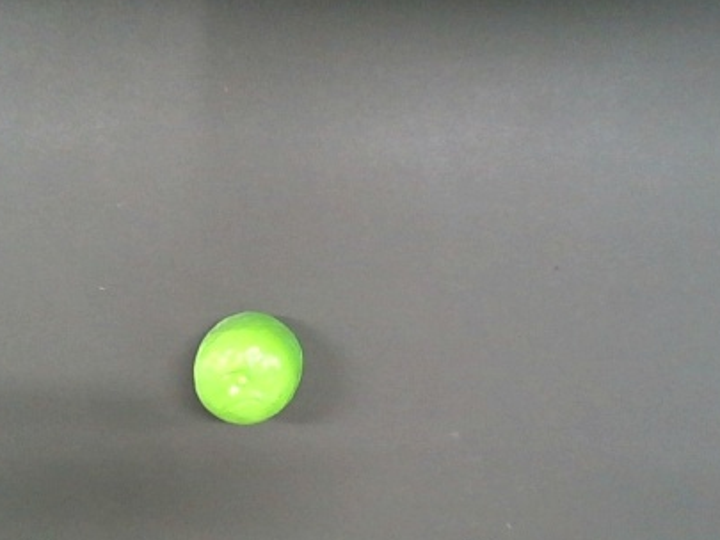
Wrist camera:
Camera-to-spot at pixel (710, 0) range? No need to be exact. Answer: Maybe 515 mm.
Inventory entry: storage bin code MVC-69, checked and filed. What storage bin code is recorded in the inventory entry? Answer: The recorded storage bin code is MVC-69.
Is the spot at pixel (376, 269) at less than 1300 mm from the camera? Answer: yes
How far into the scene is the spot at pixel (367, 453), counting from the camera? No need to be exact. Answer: The camera is 528 mm from the spot at pixel (367, 453).
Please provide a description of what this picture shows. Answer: The picture shows a single bright green, rounded object with a shiny top resting on a plain grey surface.
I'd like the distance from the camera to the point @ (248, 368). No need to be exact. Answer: Roughly 452 mm.
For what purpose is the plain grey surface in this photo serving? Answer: Supporting the object placed on it.
